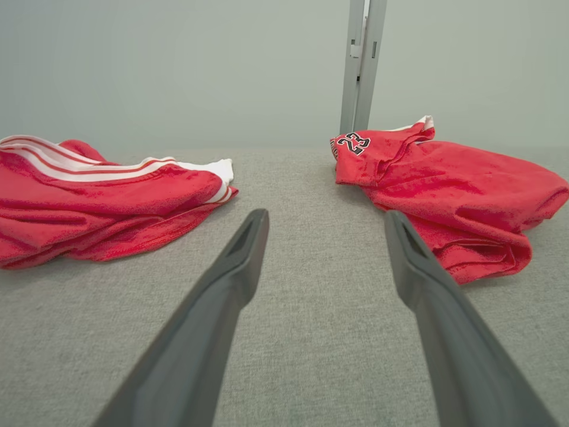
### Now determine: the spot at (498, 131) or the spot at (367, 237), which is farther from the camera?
The spot at (498, 131).

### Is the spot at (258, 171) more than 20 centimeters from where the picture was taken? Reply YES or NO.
YES.

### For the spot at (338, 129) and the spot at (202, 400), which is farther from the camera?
The spot at (338, 129).

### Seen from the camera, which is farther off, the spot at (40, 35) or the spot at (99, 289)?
The spot at (40, 35).

